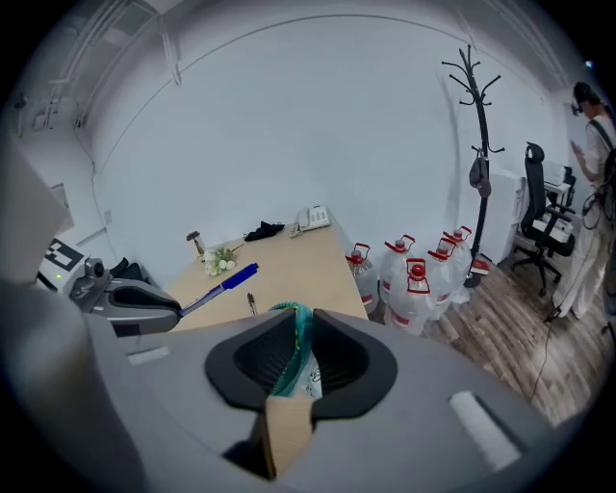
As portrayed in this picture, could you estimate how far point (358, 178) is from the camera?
0.819m

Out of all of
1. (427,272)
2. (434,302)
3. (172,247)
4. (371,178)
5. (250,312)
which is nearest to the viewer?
(250,312)

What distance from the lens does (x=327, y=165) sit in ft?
2.608

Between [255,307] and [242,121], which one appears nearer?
[255,307]

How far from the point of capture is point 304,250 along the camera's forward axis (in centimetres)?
58.8

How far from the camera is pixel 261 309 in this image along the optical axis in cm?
35.8

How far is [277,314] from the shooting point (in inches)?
3.89

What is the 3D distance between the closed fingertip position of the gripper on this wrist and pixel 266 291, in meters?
0.354

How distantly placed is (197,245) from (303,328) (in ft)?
2.958

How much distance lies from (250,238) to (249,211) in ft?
0.603

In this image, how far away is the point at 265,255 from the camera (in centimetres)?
64.5

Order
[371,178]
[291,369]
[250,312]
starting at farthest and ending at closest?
[371,178] > [250,312] > [291,369]

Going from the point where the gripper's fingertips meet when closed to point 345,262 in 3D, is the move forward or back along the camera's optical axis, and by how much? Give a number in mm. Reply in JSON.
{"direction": "forward", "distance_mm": 343}

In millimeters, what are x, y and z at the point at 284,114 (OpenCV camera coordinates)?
(-136, -731, 674)

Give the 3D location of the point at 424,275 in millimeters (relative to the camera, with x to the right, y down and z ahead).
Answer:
(601, 177, 623)

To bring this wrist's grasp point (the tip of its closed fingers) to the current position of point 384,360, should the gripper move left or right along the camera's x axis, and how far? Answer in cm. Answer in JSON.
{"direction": "right", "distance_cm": 3.9}

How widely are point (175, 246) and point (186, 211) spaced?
1.278 feet

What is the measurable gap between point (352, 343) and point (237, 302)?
0.439 m

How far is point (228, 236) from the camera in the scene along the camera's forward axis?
99.3cm

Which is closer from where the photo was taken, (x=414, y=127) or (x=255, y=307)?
(x=255, y=307)

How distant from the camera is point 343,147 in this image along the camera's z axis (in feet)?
2.463

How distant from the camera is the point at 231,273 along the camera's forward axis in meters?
0.574

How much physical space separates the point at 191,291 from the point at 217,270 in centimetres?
15.6

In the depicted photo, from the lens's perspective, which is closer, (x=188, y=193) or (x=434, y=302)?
(x=434, y=302)

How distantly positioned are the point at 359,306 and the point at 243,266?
1.670ft

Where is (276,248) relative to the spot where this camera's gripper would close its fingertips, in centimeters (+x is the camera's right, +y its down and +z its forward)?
(-14.1, -1.8, 57.0)

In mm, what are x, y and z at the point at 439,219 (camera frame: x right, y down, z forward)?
(1011, -172, 894)
